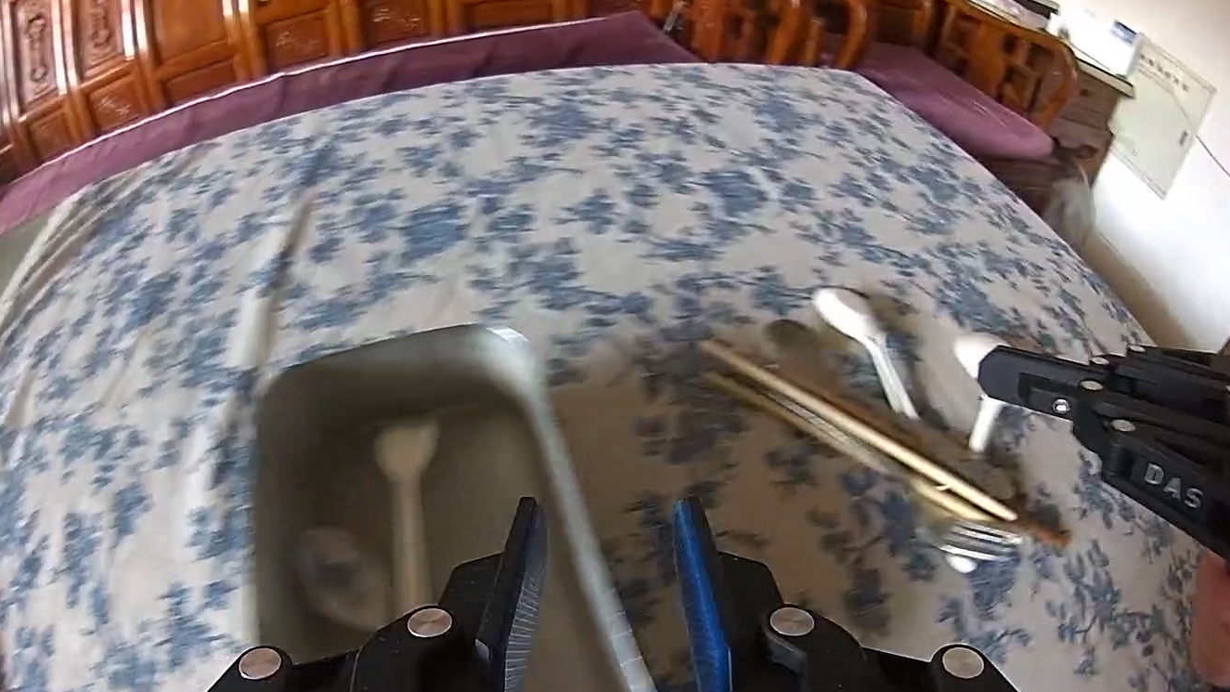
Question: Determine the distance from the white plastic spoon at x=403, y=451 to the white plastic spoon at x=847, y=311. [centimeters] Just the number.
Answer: 25.5

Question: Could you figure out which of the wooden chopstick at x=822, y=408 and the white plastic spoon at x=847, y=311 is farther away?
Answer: white plastic spoon

